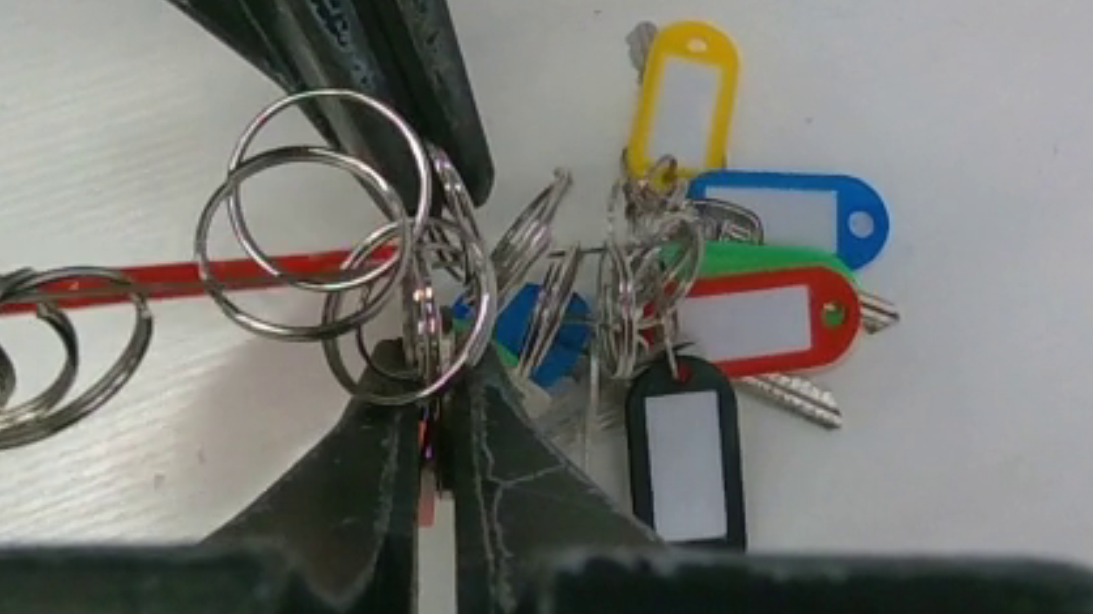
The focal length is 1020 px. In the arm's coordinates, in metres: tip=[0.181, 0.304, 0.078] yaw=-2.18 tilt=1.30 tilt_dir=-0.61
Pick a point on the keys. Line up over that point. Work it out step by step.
Keys: pixel (749, 320)
Spot straight below the gripper: (442, 359)
Gap right in the picture ~ 0.065 m
Gap up in the picture ~ 0.028 m
Picture right, in the arm's axes = (cos(yaw), sin(yaw)) = (cos(-2.18), sin(-2.18)) = (-0.572, -0.820)
Picture up, in the arm's axes = (-sin(yaw), cos(yaw)) = (0.820, -0.572)
Move = gap right * picture right + gap up * picture up = 0.065 * (-0.572, -0.820) + 0.028 * (0.820, -0.572) = (-0.014, -0.069) m
Goal = tip + move = (0.181, 0.304) + (-0.014, -0.069) = (0.167, 0.235) m
Distance to move = sqrt((-0.014)**2 + (-0.069)**2) = 0.070 m
Lined up to begin with (within 0.02 m)? 0.070 >= 0.02, so no
